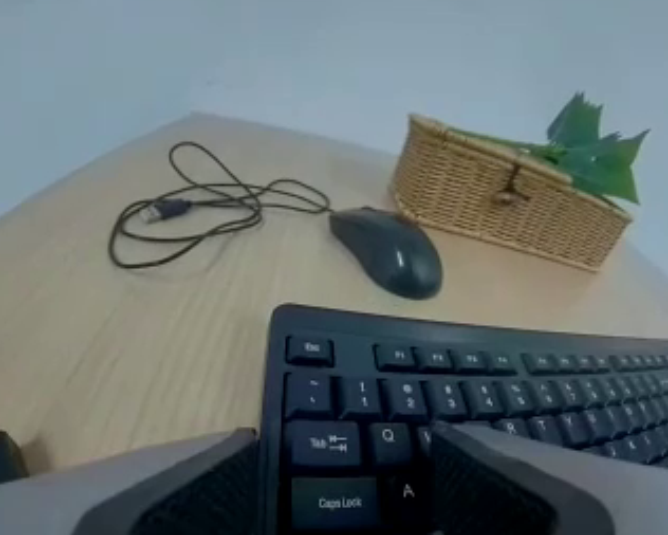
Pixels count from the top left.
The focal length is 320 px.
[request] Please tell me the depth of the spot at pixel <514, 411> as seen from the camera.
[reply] Around 11.9 cm.
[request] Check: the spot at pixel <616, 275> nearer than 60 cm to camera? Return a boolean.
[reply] True
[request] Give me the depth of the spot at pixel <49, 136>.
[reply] Around 50.8 cm.
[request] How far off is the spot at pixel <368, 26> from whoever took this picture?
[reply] Around 45.1 cm.
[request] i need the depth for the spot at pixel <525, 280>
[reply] Around 28.6 cm.
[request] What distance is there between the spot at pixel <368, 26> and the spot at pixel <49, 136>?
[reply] Around 66.5 cm.
